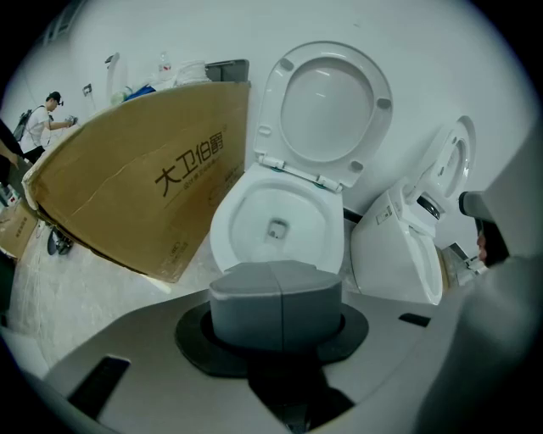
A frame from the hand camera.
Query: Give me the range from the camera to pixel (301, 322). Use centimetres.
Result: 6.8 cm
Query: Pixel (320, 225) closer than pixel (338, 133)?
Result: no
Query: Please report the distance between the lens and pixel (361, 111). Use centimetres.
Result: 24.1 cm
Query: Tell me the distance from the camera to pixel (339, 197). Use centimetres.
Result: 43.5 cm
Query: Is pixel (320, 209) more remote from the camera than pixel (176, 153)?
Result: yes
